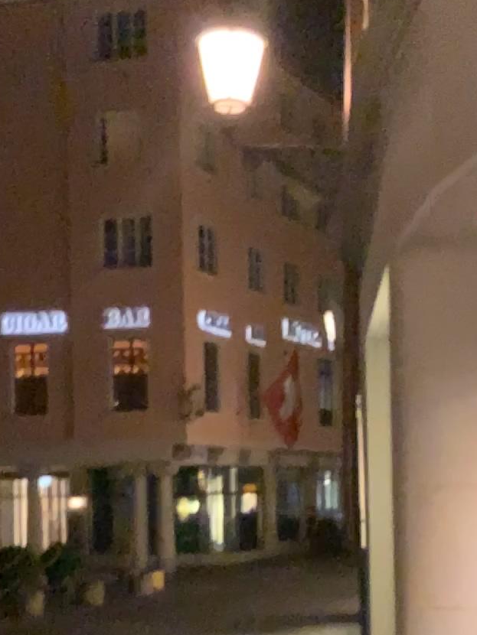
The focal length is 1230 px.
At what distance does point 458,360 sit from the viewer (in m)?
4.54

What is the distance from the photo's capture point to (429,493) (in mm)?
4511

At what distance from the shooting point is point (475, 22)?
3.38 meters

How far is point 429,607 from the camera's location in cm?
445

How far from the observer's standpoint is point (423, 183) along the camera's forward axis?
387 cm
